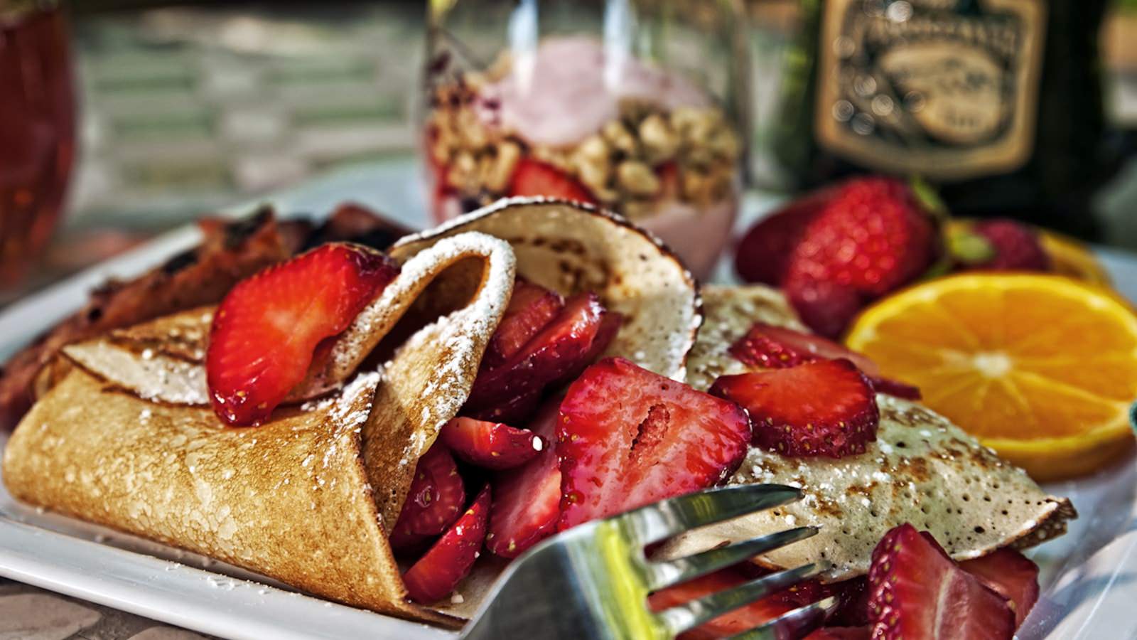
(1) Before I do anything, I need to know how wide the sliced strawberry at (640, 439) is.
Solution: 3.7 cm
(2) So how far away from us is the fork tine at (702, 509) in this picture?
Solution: 30.3 cm
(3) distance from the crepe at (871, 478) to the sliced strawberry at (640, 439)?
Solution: 5.0 cm
